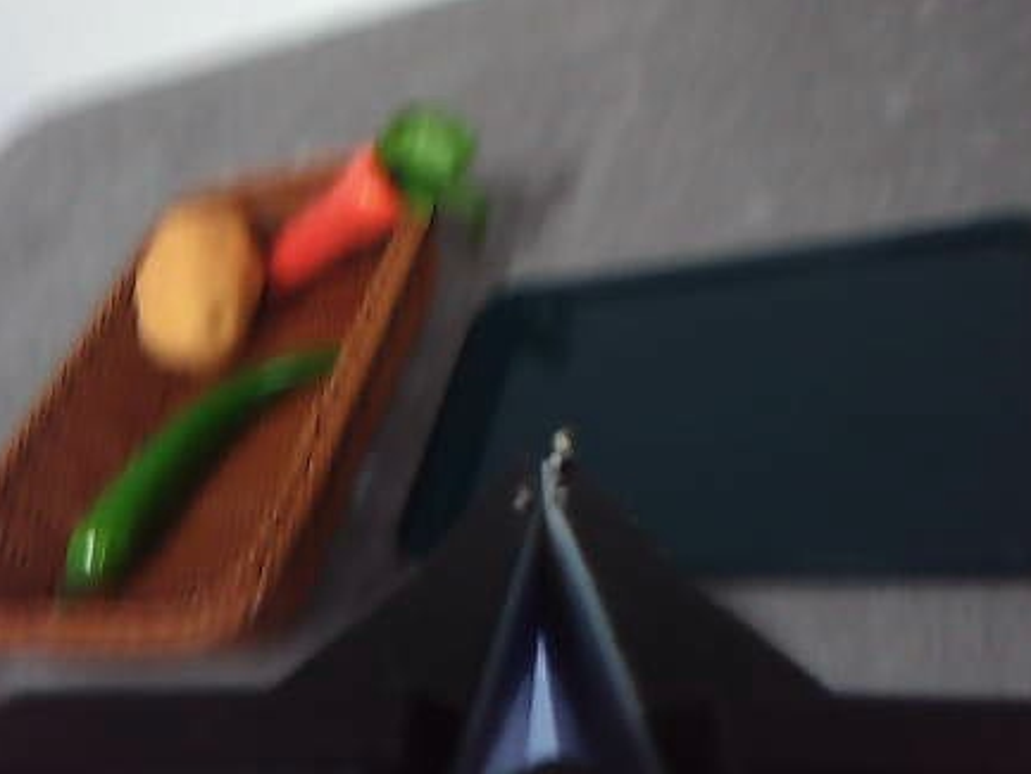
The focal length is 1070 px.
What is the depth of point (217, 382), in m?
0.572
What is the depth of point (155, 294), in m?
0.551
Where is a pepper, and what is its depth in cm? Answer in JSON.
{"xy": [134, 508], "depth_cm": 48.4}
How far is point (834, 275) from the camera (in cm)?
45.3
